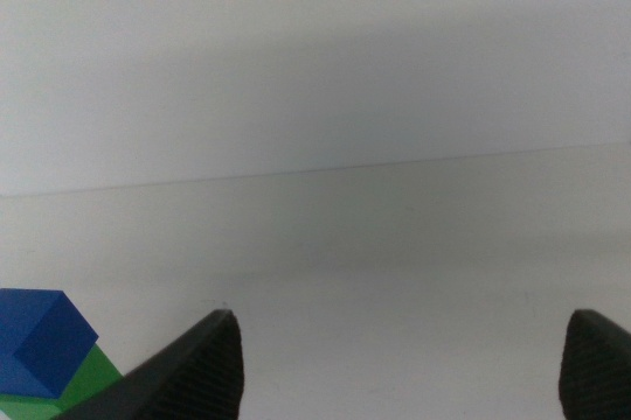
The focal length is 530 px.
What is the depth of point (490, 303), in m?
0.49
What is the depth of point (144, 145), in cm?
69.9
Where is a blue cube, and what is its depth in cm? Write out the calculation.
Position in the image: (48, 336)
Endpoints: (45, 396), (50, 290)
Size in pixels = √((50 − 45)² + (396 − 290)²) = 106 px
Real size ≈ 6.7 cm
Depth = focal length × real size / size in pixels = 530 × 6.7 / 106 = 33.5 cm
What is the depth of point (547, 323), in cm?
46.1
